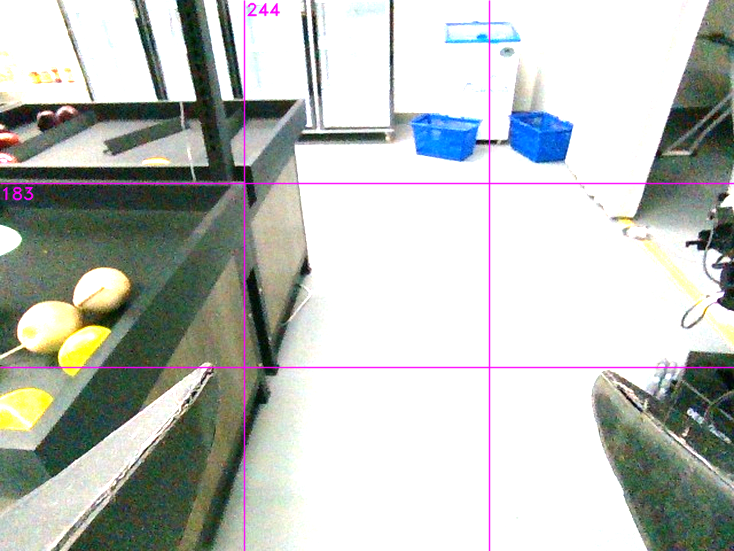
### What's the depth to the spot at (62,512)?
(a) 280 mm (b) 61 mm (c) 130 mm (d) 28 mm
(b) 61 mm

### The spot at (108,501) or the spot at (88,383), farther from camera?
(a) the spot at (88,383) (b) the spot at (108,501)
(a) the spot at (88,383)

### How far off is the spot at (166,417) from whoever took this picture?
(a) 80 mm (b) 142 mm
(a) 80 mm

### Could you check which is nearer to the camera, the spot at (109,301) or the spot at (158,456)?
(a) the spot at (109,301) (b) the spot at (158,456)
(b) the spot at (158,456)

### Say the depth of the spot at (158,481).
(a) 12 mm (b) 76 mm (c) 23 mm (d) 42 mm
(b) 76 mm

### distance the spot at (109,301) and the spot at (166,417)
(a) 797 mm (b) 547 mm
(a) 797 mm

